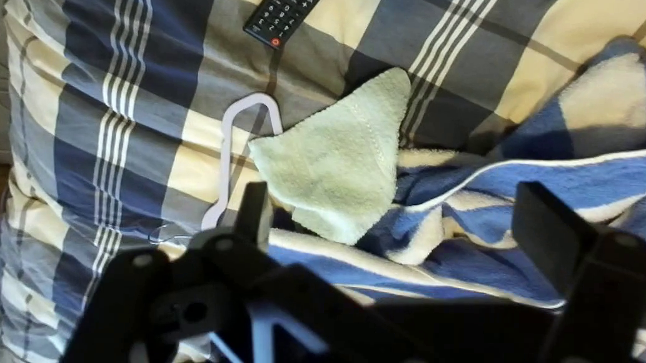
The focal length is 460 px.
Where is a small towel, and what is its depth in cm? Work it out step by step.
Location: (324, 164)
Endpoints: (325, 108), (381, 216)
Span in the image = √((381 - 325)² + (216 - 108)²) = 122 px
Real span ≈ 13.8 cm
Distance from the camera = focal length × real span / span in the image = 460 × 13.8 / 122 = 52.0 cm
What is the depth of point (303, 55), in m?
0.474
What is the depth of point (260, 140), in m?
0.532
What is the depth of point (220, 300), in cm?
11.4
